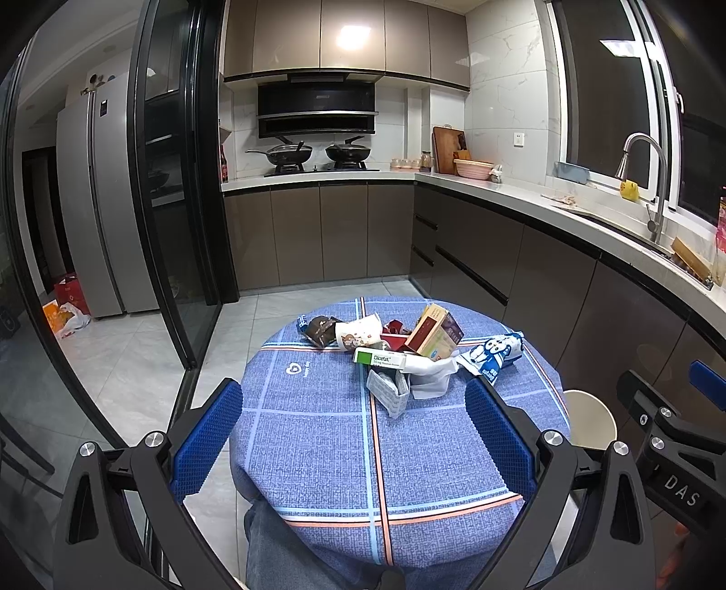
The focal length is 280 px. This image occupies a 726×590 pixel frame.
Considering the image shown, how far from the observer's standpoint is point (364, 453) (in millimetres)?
318

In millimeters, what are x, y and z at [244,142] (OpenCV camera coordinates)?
(-874, -1263, 1784)

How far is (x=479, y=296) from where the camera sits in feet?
3.936

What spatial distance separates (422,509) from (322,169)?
2.175 metres

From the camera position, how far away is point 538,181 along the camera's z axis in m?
1.247

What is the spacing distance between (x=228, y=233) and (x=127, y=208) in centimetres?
75.8

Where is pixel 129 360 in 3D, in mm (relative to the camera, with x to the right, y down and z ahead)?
(-1336, 328, 1214)

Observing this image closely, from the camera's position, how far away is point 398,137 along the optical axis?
6.551ft

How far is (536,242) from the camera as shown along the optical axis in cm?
79.4

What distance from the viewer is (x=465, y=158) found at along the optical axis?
172.5 centimetres

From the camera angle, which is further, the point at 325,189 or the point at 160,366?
the point at 325,189

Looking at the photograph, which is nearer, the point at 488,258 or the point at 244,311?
the point at 488,258

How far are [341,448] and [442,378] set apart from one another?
0.178m

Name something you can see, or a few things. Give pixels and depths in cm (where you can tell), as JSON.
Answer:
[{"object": "blue checked cloth", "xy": [318, 435], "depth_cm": 34.5}, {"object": "fridge", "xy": [95, 204]}, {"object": "blue-and-white snack bag", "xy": [492, 356], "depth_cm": 41.4}, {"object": "red-and-tan carton", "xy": [435, 330], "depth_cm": 38.2}, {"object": "brown wrapper", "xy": [321, 328], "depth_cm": 51.2}, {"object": "green-and-white box", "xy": [379, 358], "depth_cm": 39.1}]

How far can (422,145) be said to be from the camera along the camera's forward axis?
1.973 m

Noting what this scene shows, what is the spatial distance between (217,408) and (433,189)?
164.9cm

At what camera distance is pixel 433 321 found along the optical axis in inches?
15.32
